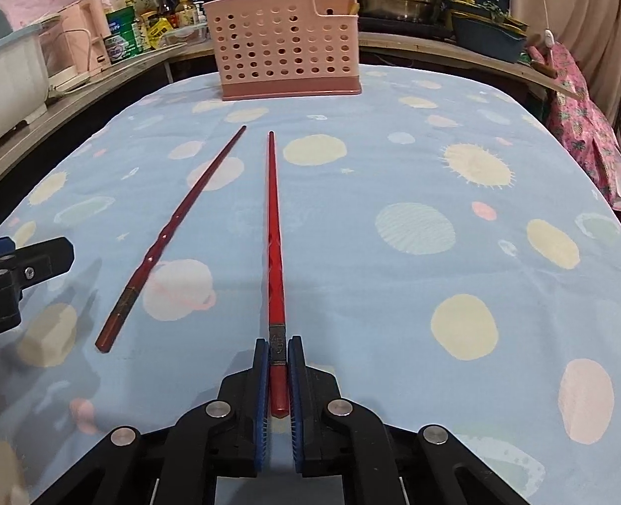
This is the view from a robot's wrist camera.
Operator: Does pixel (126,319) appear closer to the camera than pixel (71,228) in this picture?
A. No
B. Yes
Robot: B. Yes
Operator: What's the depth of pixel (266,236) in this frame?
A. 0.36 m
B. 0.18 m
Robot: B. 0.18 m
Operator: How much deeper does pixel (520,198) sit in the image than pixel (375,259)? No need to be exact.
Robot: 0.03 m.
Operator: I want to know how far pixel (125,136) is from the camera.
A. 0.60 m
B. 0.18 m
C. 1.10 m
D. 0.33 m
Robot: D. 0.33 m
